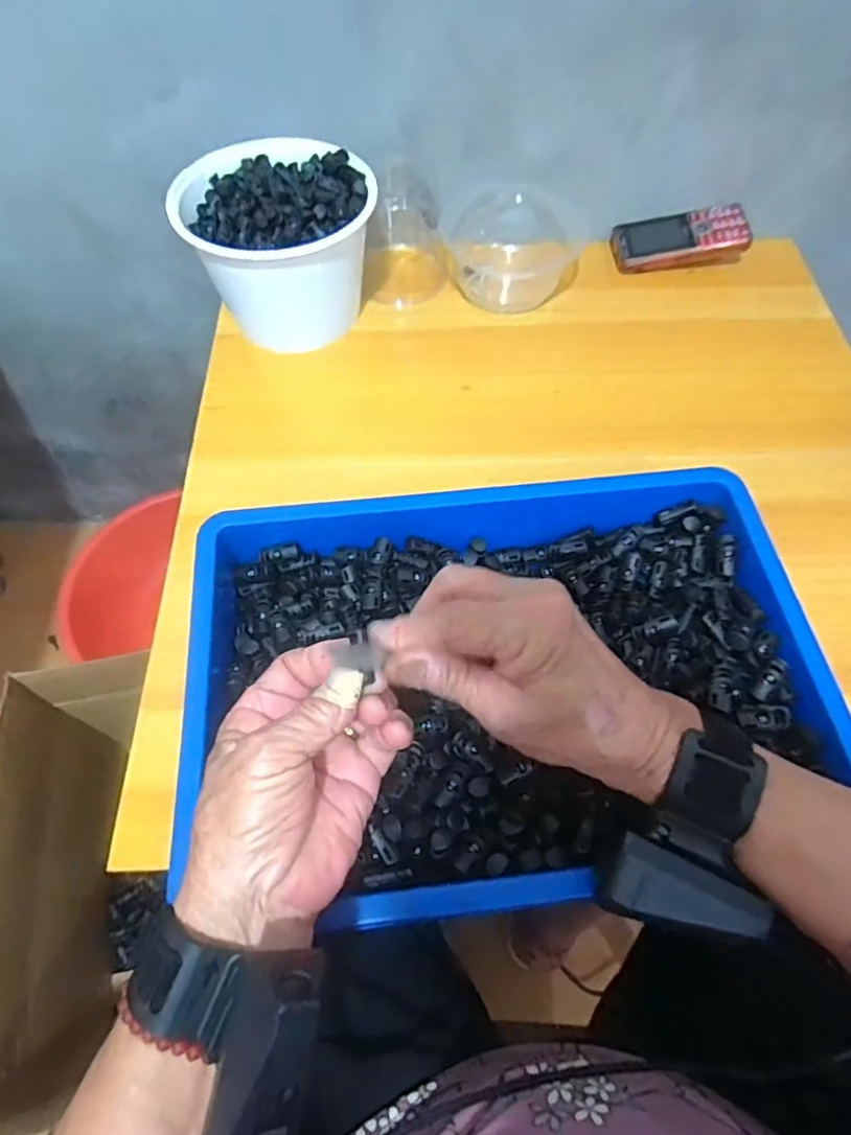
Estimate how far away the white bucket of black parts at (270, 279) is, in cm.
57.1
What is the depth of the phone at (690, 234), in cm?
64.1
